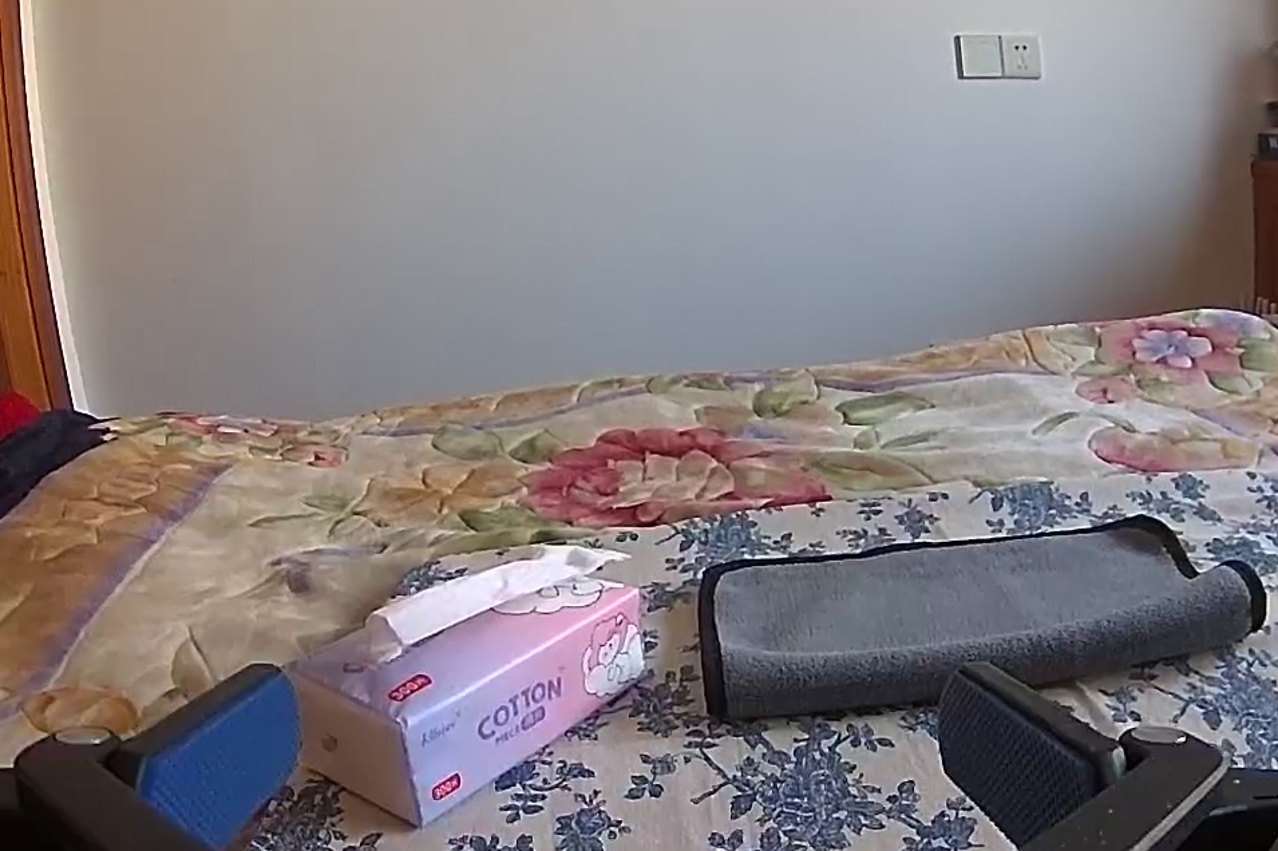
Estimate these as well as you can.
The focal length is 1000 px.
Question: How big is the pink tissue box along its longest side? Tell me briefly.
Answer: I'd say 17.3cm.

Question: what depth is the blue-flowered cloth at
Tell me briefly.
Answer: The camera is 39.1cm from the blue-flowered cloth.

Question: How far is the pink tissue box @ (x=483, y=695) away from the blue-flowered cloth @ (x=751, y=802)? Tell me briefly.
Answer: Roughly 12.1cm.

